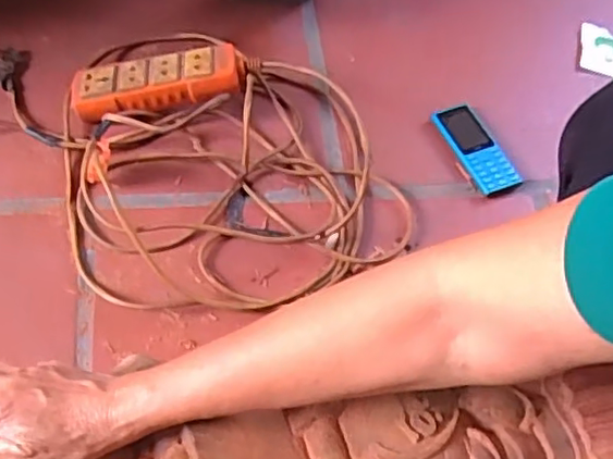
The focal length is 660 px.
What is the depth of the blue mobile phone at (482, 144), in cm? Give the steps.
Edge pixels: (447, 108), (505, 192)
Actual size across the view: about 12.1 cm
Apparent size = sqrt((505 - 447)^2 + (192 - 108)^2) = 102 px
Depth = focal length * actual size / apparent size = 660 * 12.1 / 102 = 78.3 cm
